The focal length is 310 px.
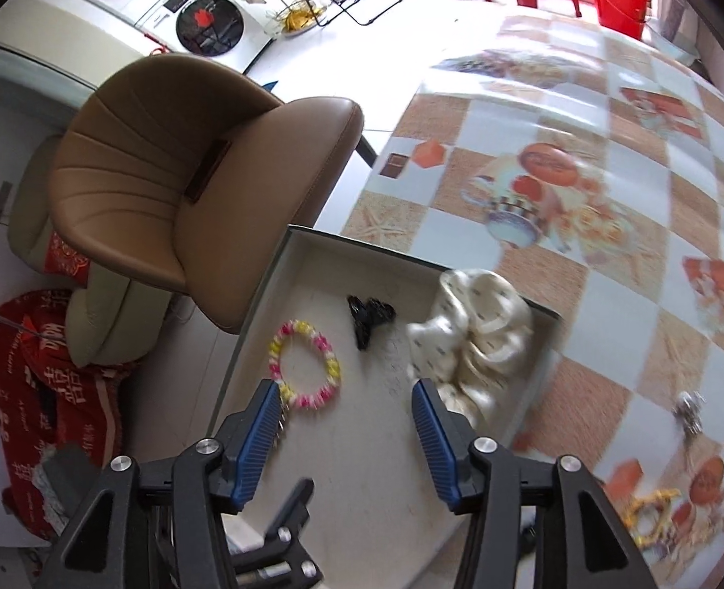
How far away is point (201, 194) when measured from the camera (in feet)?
1.977

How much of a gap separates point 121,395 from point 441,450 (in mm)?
2077

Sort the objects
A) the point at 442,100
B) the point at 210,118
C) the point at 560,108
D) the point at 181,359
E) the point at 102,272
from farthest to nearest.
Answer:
the point at 181,359 > the point at 102,272 > the point at 210,118 > the point at 442,100 > the point at 560,108

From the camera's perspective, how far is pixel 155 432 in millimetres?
1192

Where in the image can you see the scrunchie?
(473,338)

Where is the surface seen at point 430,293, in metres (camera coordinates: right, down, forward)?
(0.047, -0.001, 0.208)

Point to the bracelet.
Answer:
[305,367]

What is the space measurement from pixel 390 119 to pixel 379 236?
969 mm

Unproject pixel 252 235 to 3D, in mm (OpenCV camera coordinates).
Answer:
(-183, -102, 489)

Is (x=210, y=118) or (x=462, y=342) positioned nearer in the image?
(x=462, y=342)

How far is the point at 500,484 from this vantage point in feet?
0.194

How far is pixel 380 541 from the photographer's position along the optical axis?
0.589ft

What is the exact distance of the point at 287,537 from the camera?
5.10 inches

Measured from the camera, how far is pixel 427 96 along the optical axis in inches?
10.10

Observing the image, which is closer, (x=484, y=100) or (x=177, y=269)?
(x=484, y=100)

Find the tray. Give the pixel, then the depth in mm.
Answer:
(383, 493), 190 mm

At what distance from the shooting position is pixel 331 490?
0.675 feet

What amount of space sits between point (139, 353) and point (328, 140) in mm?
1278

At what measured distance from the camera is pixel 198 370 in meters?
1.119

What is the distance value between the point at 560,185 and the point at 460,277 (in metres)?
0.126
